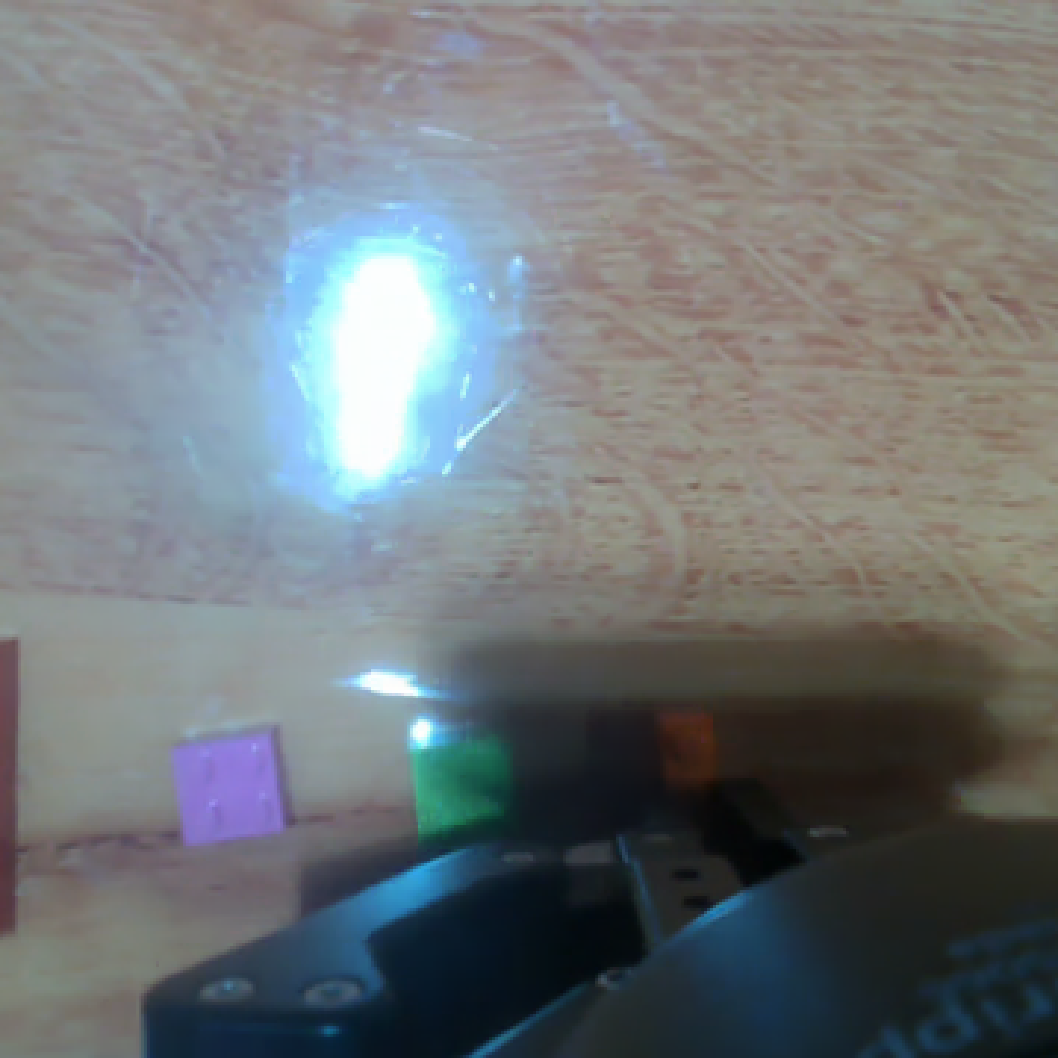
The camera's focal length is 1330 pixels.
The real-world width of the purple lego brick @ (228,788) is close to 16 mm.
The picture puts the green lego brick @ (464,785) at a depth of 220 mm.
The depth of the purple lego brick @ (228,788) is 214 mm.
